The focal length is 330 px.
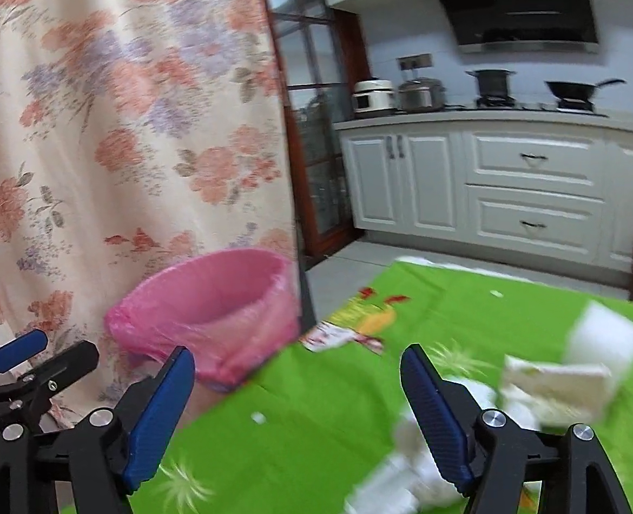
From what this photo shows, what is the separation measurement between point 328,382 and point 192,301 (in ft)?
0.95

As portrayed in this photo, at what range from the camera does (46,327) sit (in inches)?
15.07

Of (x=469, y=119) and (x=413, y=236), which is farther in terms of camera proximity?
(x=413, y=236)

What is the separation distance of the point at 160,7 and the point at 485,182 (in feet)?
4.98

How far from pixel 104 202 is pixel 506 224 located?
1644mm

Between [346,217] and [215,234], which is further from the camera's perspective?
[346,217]

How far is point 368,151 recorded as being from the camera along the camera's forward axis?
186.2 centimetres

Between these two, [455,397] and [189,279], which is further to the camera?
[189,279]

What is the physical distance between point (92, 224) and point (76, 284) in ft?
0.34

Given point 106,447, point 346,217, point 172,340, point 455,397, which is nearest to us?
point 106,447

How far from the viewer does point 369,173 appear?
6.294ft

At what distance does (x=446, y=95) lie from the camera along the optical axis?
1.87m

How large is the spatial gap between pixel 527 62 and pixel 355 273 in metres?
1.66

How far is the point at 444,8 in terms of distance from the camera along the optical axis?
1402 mm

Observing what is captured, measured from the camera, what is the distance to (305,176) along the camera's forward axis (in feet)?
6.54

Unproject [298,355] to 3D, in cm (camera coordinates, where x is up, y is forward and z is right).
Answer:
(-10.9, 35.8, -1.9)

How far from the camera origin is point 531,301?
1.154ft

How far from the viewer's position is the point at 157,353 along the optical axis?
28.8 centimetres

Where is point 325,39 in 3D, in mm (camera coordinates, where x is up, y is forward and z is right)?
(1524, 1981, 88)

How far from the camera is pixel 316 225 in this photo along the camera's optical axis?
2108 millimetres

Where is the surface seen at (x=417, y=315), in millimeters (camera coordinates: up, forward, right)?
(-69, 385, 123)

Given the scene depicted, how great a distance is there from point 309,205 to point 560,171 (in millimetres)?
1445

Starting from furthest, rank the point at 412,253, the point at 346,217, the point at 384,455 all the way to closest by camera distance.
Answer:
the point at 346,217 → the point at 412,253 → the point at 384,455
